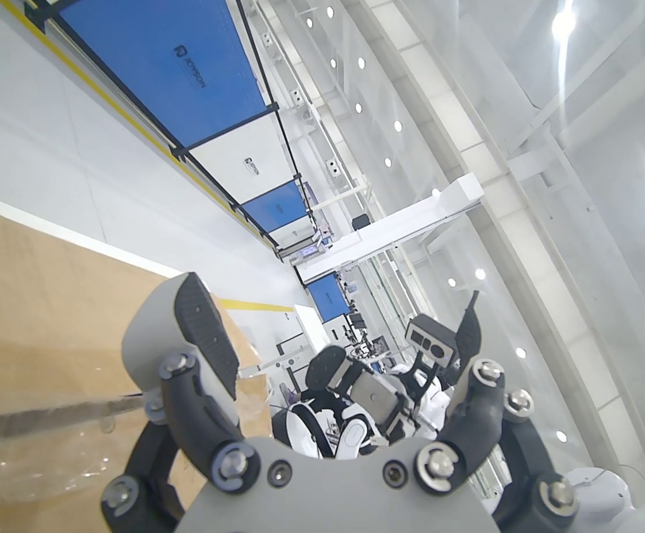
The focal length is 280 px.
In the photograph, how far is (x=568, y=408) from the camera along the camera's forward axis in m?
6.717

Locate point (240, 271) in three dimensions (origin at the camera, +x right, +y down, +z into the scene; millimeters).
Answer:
(-954, 57, 3253)

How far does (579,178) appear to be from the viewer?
20.312 feet

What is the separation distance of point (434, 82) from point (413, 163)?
2.236 m

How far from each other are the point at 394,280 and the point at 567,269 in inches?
198.09

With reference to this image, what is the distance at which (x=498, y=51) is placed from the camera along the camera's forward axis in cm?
656.0

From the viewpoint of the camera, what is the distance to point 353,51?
8.764 meters

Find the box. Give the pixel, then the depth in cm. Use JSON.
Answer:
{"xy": [50, 321], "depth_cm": 13.9}

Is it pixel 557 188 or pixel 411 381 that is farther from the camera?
pixel 557 188

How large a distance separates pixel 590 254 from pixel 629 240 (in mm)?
929

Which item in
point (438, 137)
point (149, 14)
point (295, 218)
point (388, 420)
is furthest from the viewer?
point (438, 137)

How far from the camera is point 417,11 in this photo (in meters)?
7.662

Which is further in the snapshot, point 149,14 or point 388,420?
point 149,14

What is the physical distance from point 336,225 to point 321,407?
7148 millimetres

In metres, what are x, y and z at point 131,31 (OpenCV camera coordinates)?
(-1.220, -1.492, 1.754)

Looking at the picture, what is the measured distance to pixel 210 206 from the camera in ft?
10.607

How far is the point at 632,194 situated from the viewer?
5196 mm

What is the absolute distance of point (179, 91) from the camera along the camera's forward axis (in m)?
2.250
